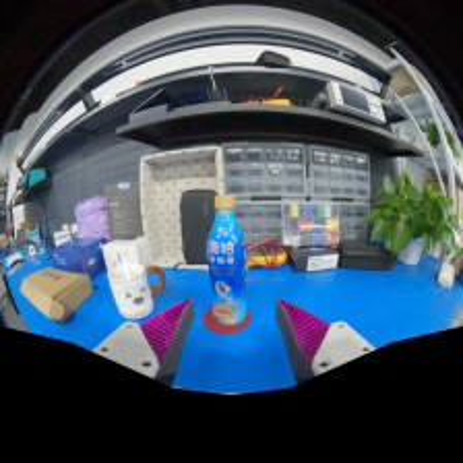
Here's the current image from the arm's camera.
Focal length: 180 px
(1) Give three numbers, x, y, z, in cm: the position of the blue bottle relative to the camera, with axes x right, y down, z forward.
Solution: [-0.9, 2.5, 24.6]
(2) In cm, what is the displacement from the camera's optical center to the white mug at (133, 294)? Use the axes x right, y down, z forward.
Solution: [-17.8, 11.5, 27.3]
